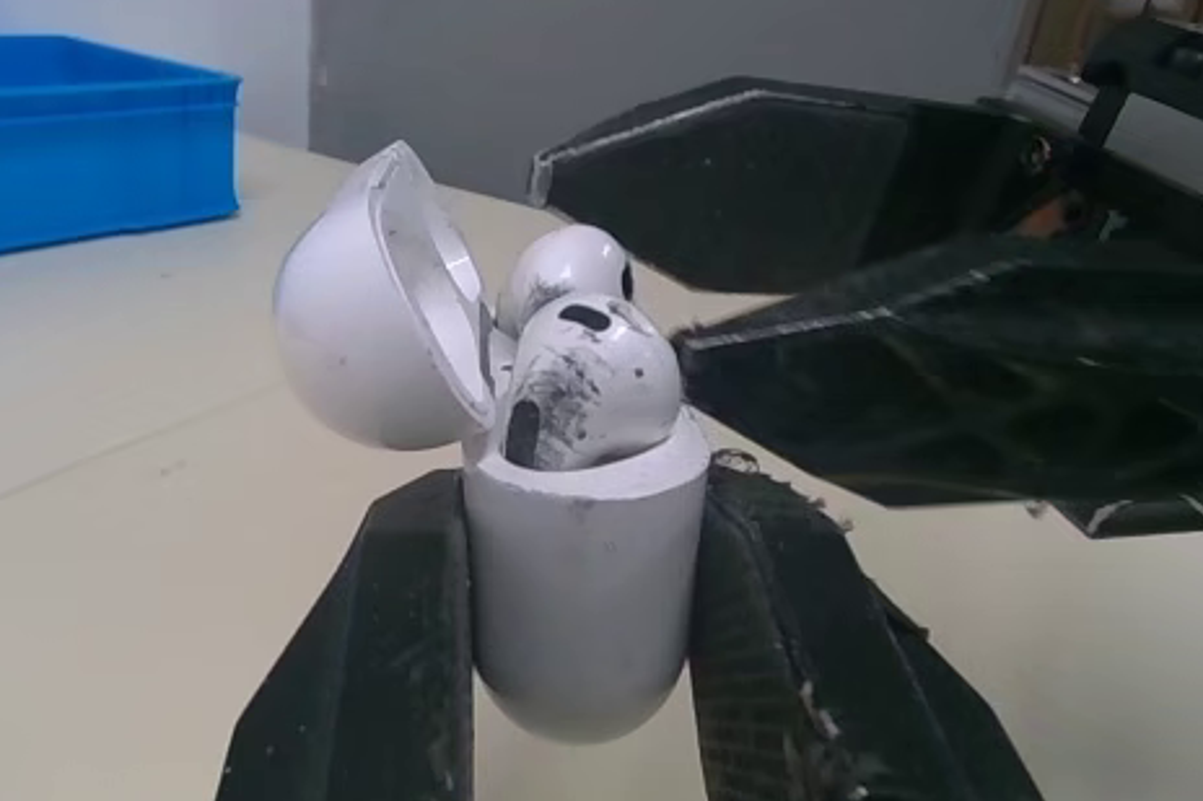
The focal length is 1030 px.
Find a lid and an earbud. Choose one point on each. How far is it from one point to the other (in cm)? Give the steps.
Lid: at (379, 314), depth ≈ 8.1 cm
Earbud: at (592, 397), depth ≈ 7.9 cm
Gap in the image plane ≈ 1.8 cm
Depth gap = 8.1 - 7.9 = 0.2 cm
Distance = sqrt(gap in the image plane^2 + depth gap^2) = sqrt(1.8^2 + 0.2^2) = 1.8 cm
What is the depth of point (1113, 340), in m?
0.084
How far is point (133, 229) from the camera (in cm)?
58.6
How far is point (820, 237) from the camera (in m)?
0.132
